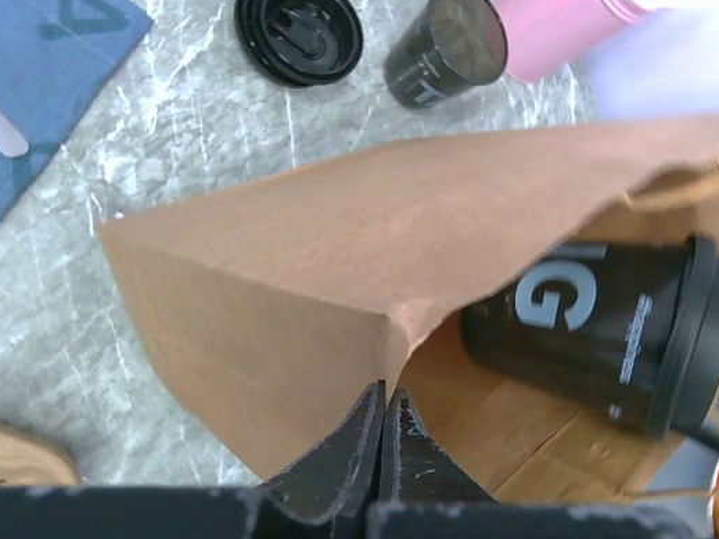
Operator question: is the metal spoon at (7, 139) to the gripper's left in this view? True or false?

True.

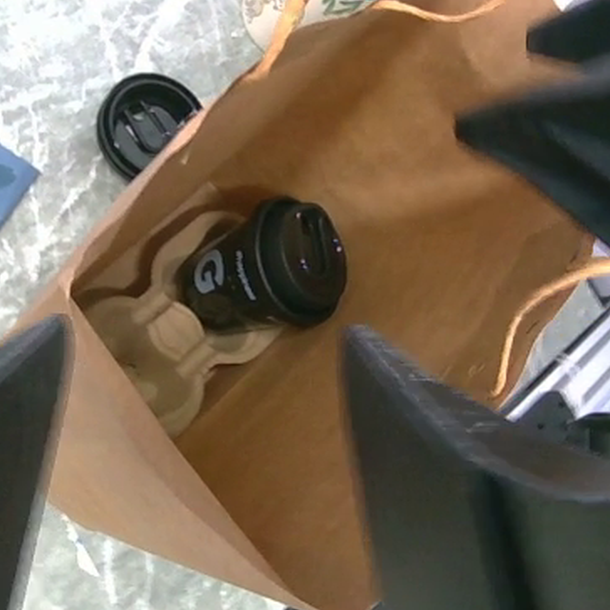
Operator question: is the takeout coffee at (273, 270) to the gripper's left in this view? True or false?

False.

